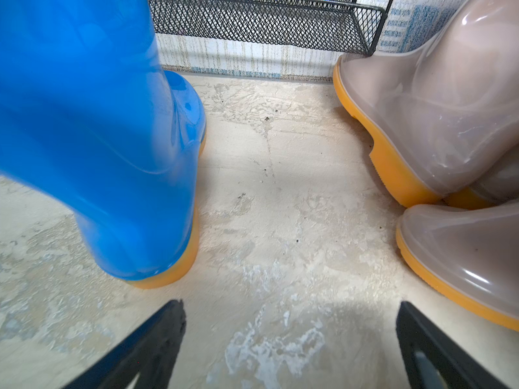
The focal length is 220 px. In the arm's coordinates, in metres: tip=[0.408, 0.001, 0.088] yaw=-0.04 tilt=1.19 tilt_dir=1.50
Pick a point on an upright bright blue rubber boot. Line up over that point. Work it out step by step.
Upright bright blue rubber boot: at (91, 135)
Going straight down, the gripper lands at: (283, 340)
Error right in the image: about -0.075 m
Error up in the image: about 0.039 m
Image right, in the arm's axes = (cos(yaw), sin(yaw)) = (cos(-0.04), sin(-0.04)) = (0.999, -0.040)
Image up, in the arm's axes = (-sin(yaw), cos(yaw)) = (0.040, 0.999)
Move = error right * image right + error up * image up = -0.075 * (0.999, -0.040) + 0.039 * (0.040, 0.999) = (-0.073, 0.042) m
Target = tip + move = (0.408, 0.001) + (-0.073, 0.042) = (0.335, 0.043) m
Length of the move = sqrt((-0.073)^2 + 0.042^2) = 0.084 m
Lined up to begin with (within 0.02 m)? 0.084 >= 0.02, so no
